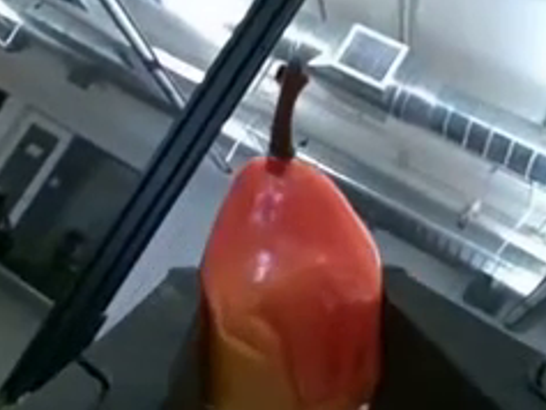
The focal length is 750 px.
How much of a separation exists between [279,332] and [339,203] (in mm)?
21

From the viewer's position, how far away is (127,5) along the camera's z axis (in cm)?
470.6

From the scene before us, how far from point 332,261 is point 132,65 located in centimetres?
527.5

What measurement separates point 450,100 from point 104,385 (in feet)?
13.170

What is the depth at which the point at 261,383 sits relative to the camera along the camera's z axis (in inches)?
3.68

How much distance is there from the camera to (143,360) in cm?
7.4

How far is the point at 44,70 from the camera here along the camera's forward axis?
5.146 metres

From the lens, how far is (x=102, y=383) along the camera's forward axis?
6.8cm

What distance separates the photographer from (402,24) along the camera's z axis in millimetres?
3898

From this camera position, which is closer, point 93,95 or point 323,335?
point 323,335

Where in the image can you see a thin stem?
(286,109)

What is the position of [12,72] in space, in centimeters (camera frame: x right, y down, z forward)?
(-185.5, -94.1, 509.8)

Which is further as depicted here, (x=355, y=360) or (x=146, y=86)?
(x=146, y=86)

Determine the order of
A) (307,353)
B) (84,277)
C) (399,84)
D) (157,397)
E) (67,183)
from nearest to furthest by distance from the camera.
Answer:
1. (157,397)
2. (307,353)
3. (84,277)
4. (399,84)
5. (67,183)

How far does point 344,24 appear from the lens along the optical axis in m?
4.123

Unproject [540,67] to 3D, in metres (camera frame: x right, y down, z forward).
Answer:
(1.279, -0.666, 3.674)

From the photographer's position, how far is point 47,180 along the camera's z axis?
5029 mm

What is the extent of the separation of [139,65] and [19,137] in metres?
0.978
